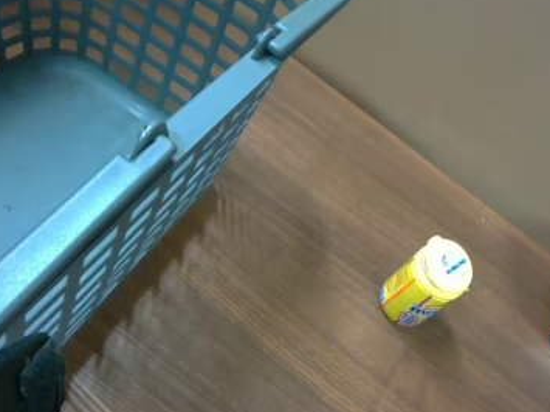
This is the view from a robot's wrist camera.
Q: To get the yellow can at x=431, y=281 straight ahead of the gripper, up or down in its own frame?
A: down
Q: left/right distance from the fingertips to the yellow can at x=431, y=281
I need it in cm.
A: right by 10.9 centimeters
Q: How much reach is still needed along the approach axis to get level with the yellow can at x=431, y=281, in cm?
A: about 30.8 centimeters
